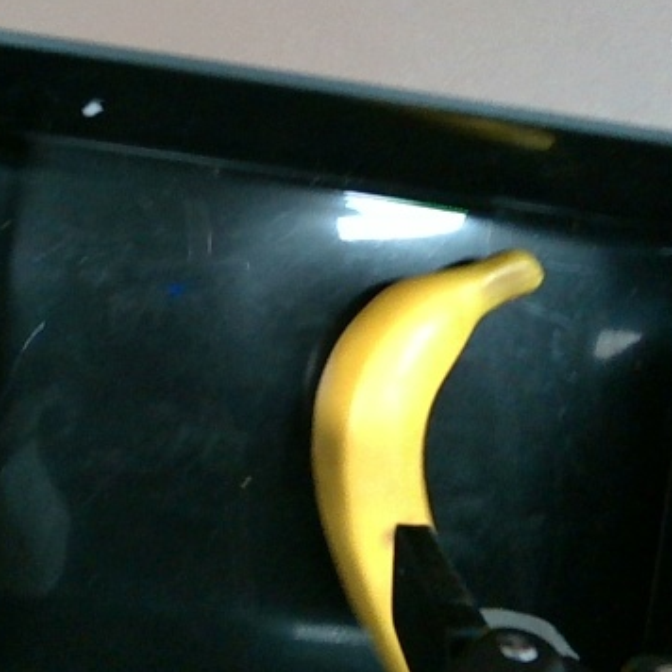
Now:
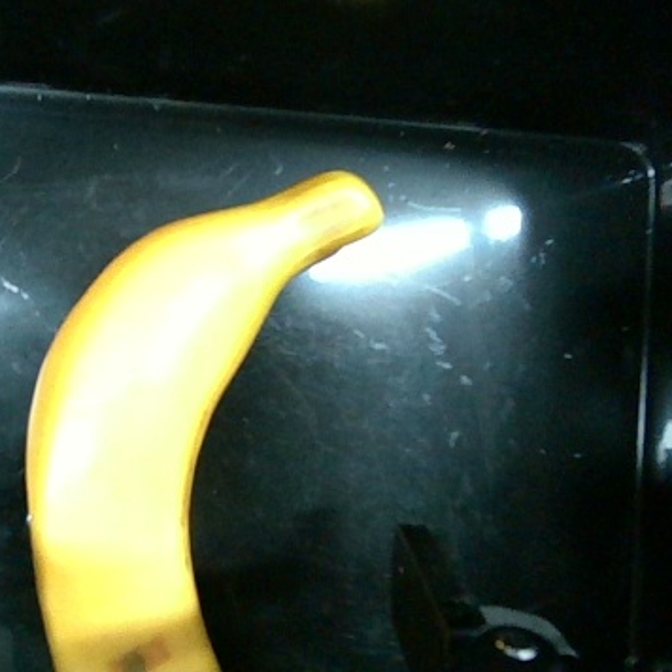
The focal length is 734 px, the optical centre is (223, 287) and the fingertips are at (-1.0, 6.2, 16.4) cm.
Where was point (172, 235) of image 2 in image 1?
[422, 289]
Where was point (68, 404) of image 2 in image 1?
[364, 379]
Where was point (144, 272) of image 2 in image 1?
[408, 310]
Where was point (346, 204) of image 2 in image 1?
[522, 272]
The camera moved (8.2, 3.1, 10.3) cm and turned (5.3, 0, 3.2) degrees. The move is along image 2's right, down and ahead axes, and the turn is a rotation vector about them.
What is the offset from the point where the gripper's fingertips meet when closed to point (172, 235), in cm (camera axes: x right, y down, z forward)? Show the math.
Same point in image 1: (422, 289)
Lens distortion: small
Corrected for the turn = (422, 289) rotated by (-5.3, 0, -3.2) degrees = (424, 346)
Parallax in x = 424 - 172 = 252 px
Pixels from centre = 424 - 223 = 201 px
Depth = (focal length × move right - pixels from centre × move ahead) / parallax = (734 × 8.2 - 201 × 10.3) / 252 = (6018.8 - 2070.3) / 252 = 3948.5 / 252 = 15.7 cm
Right of the camera = (x - centre x) × depth / focal length = (172 - 223) × 15.7 / 734 = -1.1 cm
Down from the camera = (y - centre y) × depth / focal length = (235 - 287) × 15.7 / 734 = -1.1 cm
Offset = (right, down, depth) - fingertips = (-1.1, -1.1, 15.7) - (-1.0, 6.2, 16.4) = (-0.1, -7.3, -0.7) cm
Would the fingertips close on that exact spot? no
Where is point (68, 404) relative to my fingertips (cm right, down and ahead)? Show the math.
Same point in image 1: (364, 379)
Lens distortion: small
Corrected for the turn = (364, 379) rotated by (-5.3, 0, -3.2) degrees = (373, 441)
Parallax in x = 373 - 68 = 305 px
Pixels from centre = 373 - 223 = 150 px
Depth = (focal length × move right - pixels from centre × move ahead) / parallax = (734 × 8.2 - 150 × 10.3) / 305 = (6018.8 - 1545) / 305 = 4473.8 / 305 = 14.7 cm
Right of the camera = (x - centre x) × depth / focal length = (68 - 223) × 14.7 / 734 = -3.1 cm
Down from the camera = (y - centre y) × depth / focal length = (404 - 287) × 14.7 / 734 = 2.3 cm
Offset = (right, down, depth) - fingertips = (-3.1, 2.3, 14.7) - (-1.0, 6.2, 16.4) = (-2.1, -3.9, -1.7) cm
Would the fingertips close on that exact spot? no
